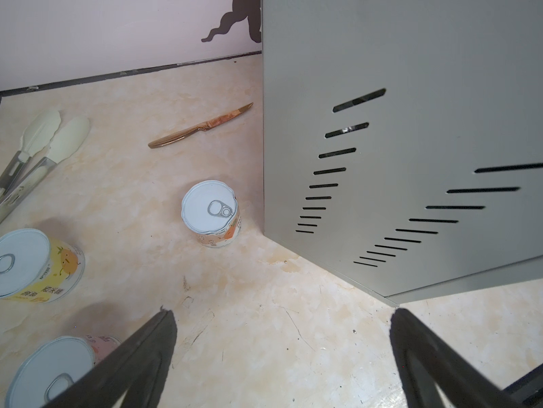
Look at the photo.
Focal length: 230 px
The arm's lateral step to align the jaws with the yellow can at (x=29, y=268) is 29 cm to the left.
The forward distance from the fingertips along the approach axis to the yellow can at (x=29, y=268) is 14 cm.
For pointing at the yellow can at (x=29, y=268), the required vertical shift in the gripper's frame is down.
